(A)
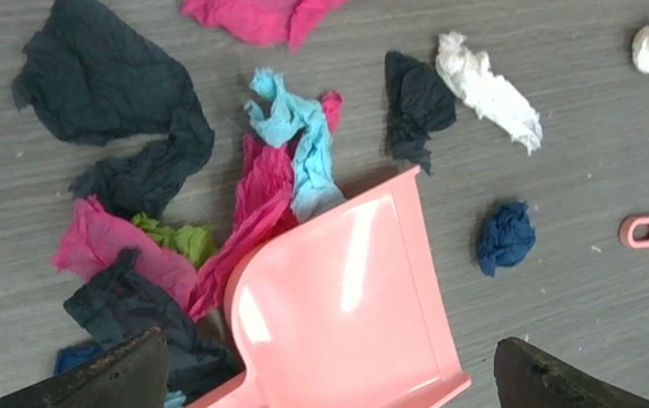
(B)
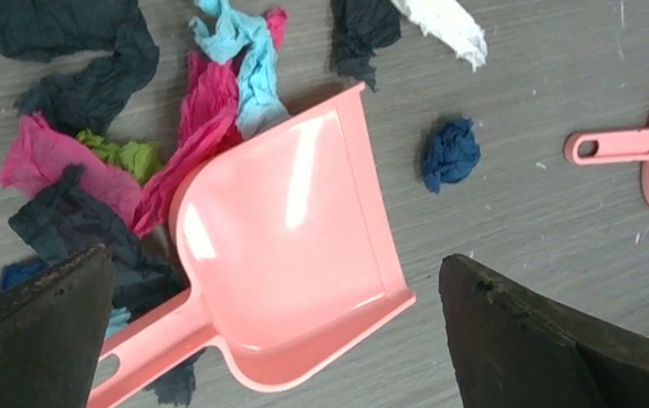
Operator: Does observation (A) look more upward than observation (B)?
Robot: yes
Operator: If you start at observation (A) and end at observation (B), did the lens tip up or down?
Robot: down
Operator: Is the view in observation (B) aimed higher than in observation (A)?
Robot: no
